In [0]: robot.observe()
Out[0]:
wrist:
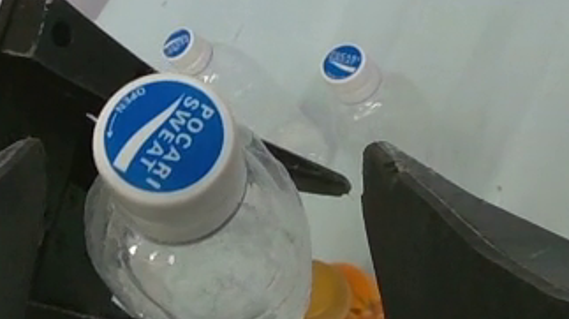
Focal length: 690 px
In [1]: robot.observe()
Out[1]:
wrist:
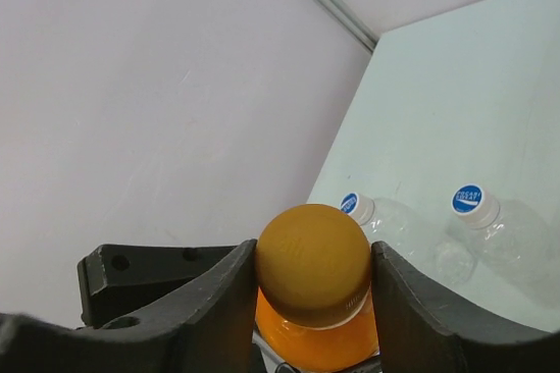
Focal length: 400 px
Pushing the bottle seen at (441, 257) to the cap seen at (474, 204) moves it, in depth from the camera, closer
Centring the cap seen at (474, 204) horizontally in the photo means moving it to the left.
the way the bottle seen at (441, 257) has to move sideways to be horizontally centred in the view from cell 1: left.
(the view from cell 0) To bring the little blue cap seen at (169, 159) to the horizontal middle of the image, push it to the right.
